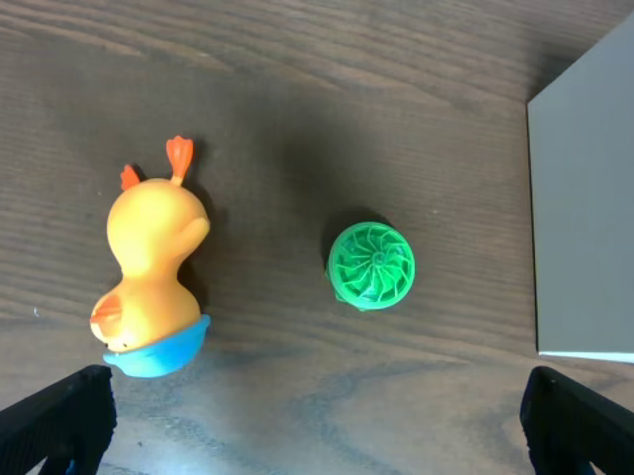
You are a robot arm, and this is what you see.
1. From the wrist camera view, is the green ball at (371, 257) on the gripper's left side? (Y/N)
N
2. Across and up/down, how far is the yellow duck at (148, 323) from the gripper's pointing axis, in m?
You'd move 0.077 metres left and 0.054 metres down.
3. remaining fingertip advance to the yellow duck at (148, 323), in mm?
It's 94 millimetres.
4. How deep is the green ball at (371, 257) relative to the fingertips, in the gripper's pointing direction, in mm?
I'd say 146 millimetres.
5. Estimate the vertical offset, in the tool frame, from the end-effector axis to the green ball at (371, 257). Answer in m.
Shift 0.047 metres down.
